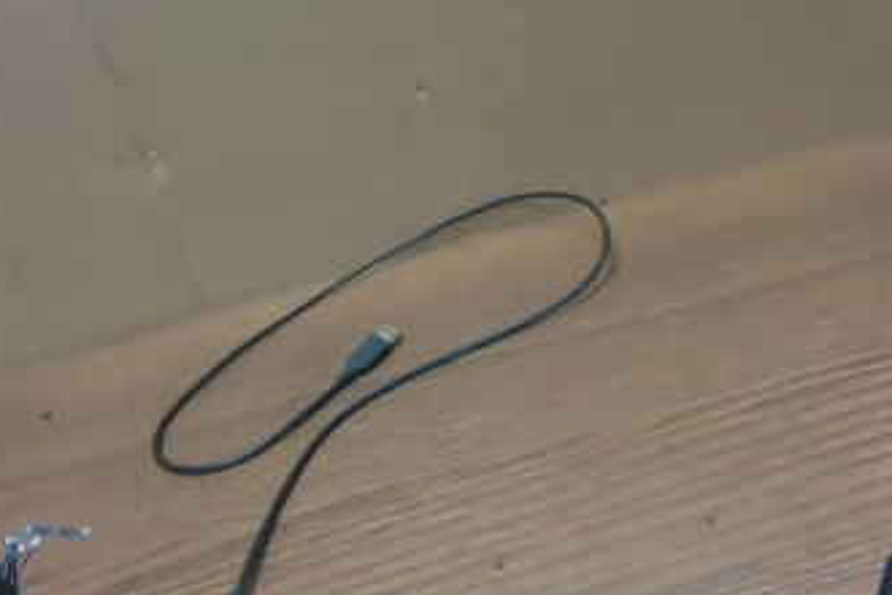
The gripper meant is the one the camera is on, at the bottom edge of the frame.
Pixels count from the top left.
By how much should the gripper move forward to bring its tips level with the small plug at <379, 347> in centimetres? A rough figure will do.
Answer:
38 cm
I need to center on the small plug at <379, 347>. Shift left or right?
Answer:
left
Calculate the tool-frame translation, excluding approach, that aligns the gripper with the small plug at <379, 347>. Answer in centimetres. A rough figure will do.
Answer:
left by 5 cm, down by 19 cm
